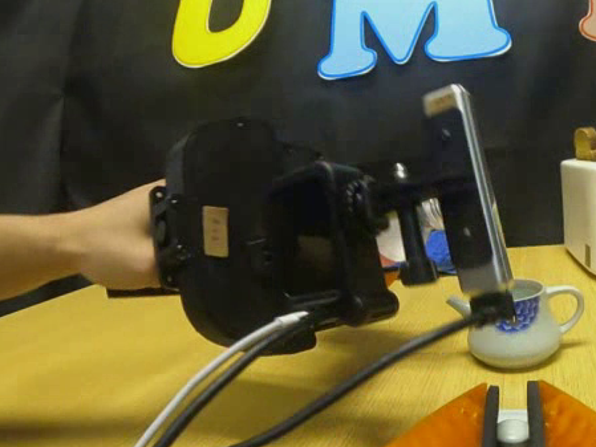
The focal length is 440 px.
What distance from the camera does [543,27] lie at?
56.6 centimetres

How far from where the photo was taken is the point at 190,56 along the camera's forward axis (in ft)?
2.813

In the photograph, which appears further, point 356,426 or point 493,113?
point 493,113

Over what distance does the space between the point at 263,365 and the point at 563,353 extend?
0.906ft

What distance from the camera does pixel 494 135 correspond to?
2.103ft

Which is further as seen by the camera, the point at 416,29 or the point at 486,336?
the point at 416,29

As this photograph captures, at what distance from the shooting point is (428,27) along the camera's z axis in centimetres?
65.2

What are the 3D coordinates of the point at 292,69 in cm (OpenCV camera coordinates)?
(-3.2, -32.4, 77.5)

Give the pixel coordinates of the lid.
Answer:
(513, 433)

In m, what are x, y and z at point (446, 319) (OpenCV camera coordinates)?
(0.154, 0.119, 0.427)

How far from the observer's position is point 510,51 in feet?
1.967

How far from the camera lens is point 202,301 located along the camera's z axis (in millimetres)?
176

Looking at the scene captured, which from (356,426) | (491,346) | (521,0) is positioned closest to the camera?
(356,426)

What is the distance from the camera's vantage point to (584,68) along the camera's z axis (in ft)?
1.803

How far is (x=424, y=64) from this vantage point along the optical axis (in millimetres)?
668

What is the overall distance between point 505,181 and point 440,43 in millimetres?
304

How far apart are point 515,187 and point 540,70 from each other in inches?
9.46

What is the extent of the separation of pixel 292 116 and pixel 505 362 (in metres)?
0.640
